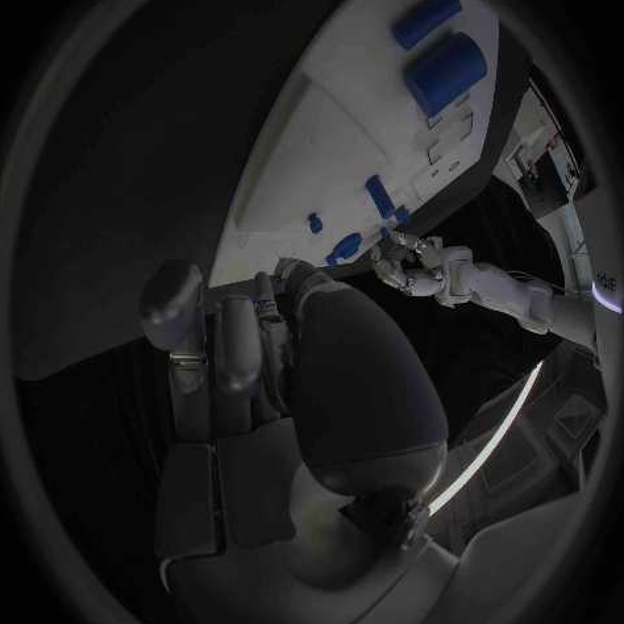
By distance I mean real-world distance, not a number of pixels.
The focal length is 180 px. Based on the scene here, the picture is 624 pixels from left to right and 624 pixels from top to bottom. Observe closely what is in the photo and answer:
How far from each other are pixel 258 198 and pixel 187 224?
6.5 cm

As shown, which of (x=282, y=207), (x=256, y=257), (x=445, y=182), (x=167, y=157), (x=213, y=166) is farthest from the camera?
(x=445, y=182)

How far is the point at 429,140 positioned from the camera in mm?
128

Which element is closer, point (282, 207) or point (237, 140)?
point (237, 140)

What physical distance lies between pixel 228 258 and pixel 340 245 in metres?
0.203

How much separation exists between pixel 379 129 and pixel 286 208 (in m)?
0.103

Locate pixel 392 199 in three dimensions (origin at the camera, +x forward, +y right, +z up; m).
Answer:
(0.246, 0.130, 0.143)

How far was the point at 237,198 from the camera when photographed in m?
0.121

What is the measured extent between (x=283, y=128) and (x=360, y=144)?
0.066 m

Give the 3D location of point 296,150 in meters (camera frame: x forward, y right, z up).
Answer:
(0.096, -0.009, 0.083)

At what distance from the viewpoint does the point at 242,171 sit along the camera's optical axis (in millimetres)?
112

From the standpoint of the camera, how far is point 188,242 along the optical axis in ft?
0.446

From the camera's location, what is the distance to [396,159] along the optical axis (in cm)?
16.6

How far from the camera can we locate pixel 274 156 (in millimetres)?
92

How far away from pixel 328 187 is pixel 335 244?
0.169 m

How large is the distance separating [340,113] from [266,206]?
76 mm

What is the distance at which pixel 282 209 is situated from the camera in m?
0.141

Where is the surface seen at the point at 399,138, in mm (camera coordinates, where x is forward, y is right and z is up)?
(136, 90, 142)

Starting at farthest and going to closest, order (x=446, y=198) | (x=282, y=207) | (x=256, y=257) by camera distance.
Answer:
(x=446, y=198), (x=256, y=257), (x=282, y=207)

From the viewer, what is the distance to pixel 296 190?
129 millimetres

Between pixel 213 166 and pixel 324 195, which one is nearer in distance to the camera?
pixel 213 166

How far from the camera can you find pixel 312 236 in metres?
0.244

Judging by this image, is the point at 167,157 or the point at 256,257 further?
the point at 256,257
